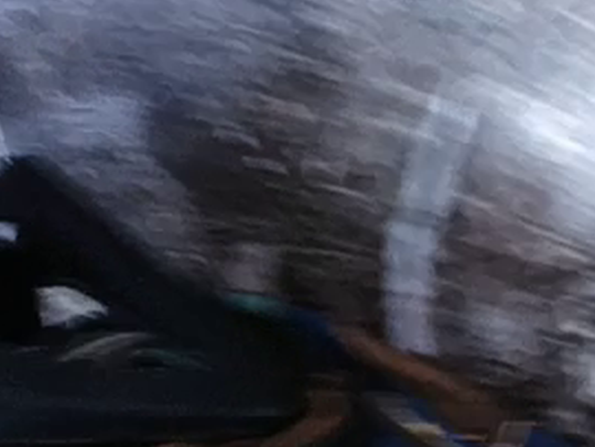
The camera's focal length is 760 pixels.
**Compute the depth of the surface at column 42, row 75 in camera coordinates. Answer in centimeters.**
About 19.8 centimeters from the camera.

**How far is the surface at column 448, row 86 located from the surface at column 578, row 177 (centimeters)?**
I'd say 2.1 centimeters.

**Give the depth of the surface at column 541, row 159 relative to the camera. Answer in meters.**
Approximately 0.088 meters.

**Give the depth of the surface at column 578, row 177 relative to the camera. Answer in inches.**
3.3 inches.

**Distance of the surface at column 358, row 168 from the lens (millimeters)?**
Roughly 113 millimeters from the viewpoint.

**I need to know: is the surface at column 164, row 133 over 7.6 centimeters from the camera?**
Yes

